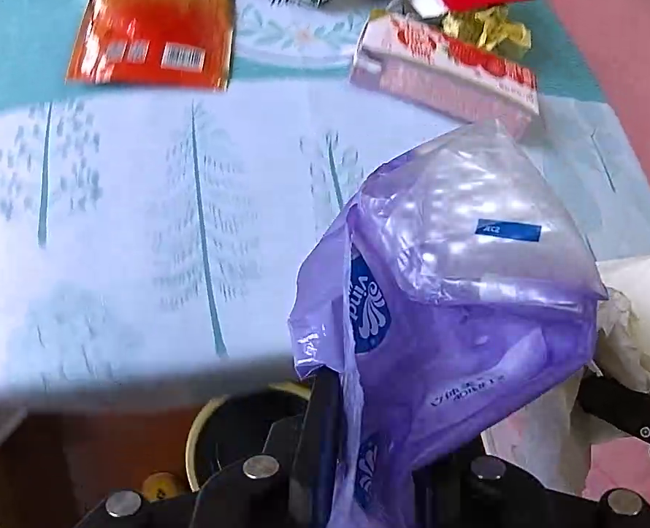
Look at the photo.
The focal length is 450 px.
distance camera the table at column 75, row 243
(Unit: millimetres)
239 millimetres.
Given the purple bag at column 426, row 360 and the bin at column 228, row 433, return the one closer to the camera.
The purple bag.
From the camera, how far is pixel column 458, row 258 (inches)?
3.5 inches.
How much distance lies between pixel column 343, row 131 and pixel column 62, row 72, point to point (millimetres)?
222 millimetres.
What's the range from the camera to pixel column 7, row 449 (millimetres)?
703 millimetres.
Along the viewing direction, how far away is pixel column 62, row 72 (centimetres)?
27.8 centimetres.
